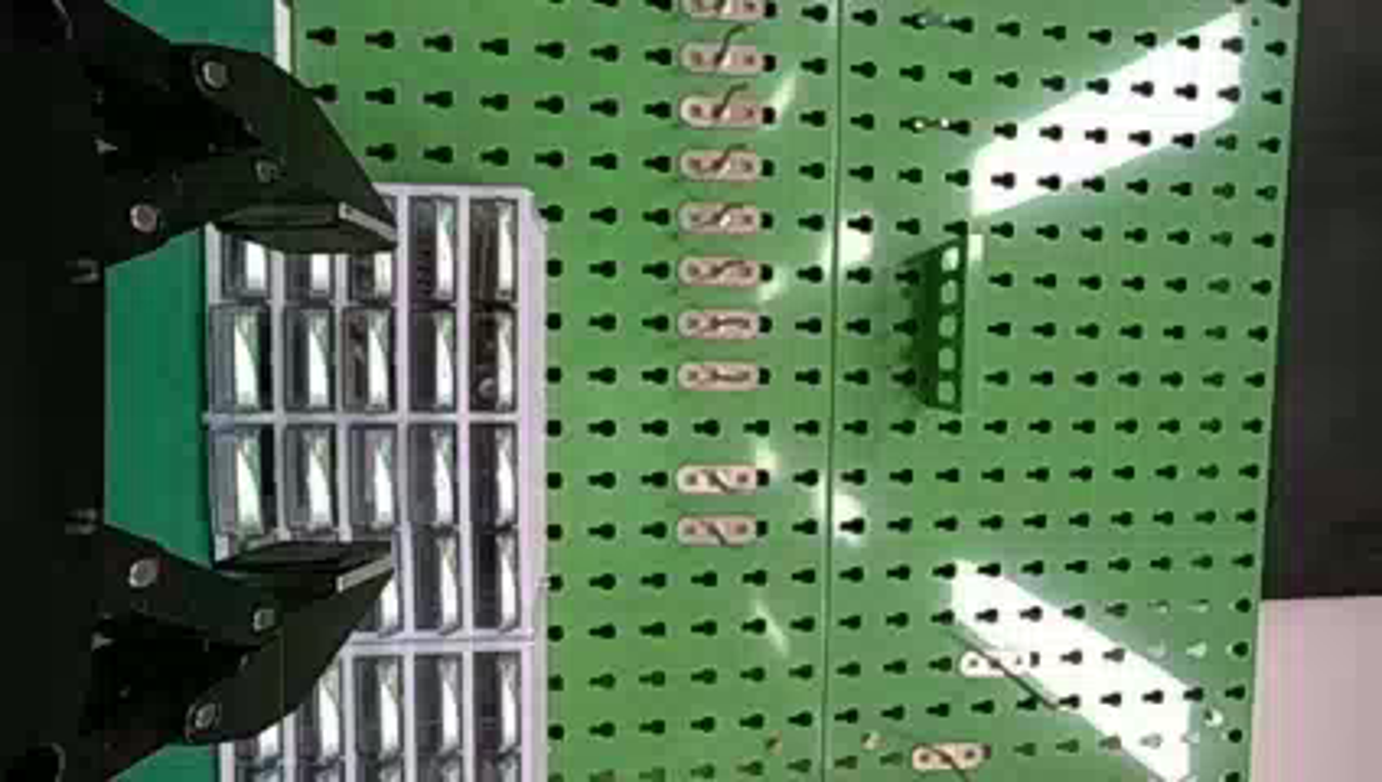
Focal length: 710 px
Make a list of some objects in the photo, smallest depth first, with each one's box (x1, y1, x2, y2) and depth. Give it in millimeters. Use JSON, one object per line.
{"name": "green tool holder", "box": [293, 0, 838, 779], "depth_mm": 733}
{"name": "green pegboard", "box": [293, 0, 1297, 782], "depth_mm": 771}
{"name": "green tool holder", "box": [825, 0, 1297, 782], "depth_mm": 806}

